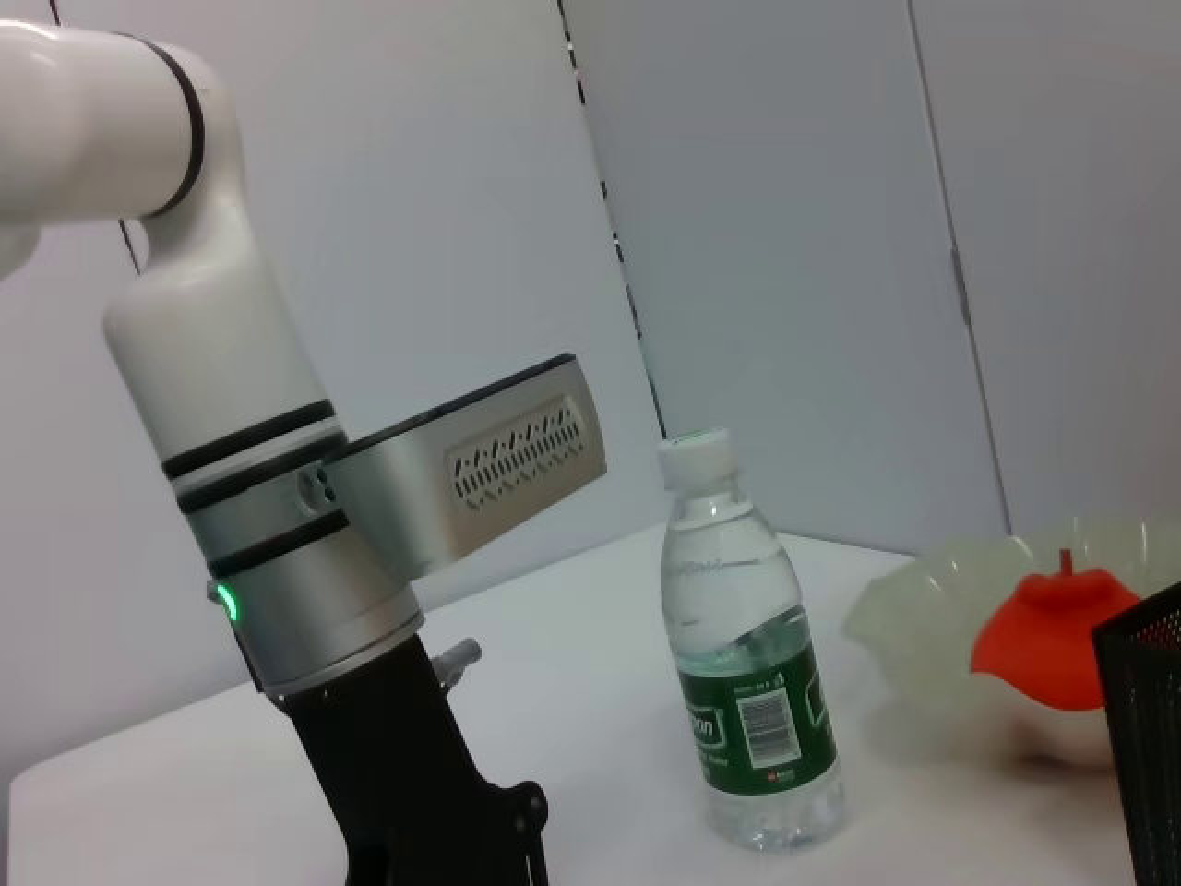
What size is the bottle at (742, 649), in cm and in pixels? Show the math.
Actual size ≈ 17.8 cm
Endpoints: (695, 434), (786, 849)
Size in the image = √((786 − 695)² + (849 − 434)²) = 425 px
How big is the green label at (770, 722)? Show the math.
Actual size ≈ 5.7 cm
Endpoints: (696, 740), (827, 710)
Size in the image = √((827 − 696)² + (740 − 710)²) = 134 px
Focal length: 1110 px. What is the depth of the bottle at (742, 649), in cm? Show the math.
Distance from the camera = focal length × actual size / size in the image = 1110 × 17.8 / 425 = 46.5 cm
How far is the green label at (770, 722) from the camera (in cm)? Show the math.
Distance from the camera = focal length × actual size / size in the image = 1110 × 5.7 / 134 = 47.2 cm
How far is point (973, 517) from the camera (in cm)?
73.7
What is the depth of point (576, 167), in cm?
100.0
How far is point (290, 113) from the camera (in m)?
0.90
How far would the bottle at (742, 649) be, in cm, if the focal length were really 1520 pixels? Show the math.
Distance from the camera = focal length × actual size / size in the image = 1520 × 17.8 / 425 = 63.7 cm
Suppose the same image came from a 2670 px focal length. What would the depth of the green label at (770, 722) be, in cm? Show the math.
Distance from the camera = focal length × actual size / size in the image = 2670 × 5.7 / 134 = 113.6 cm
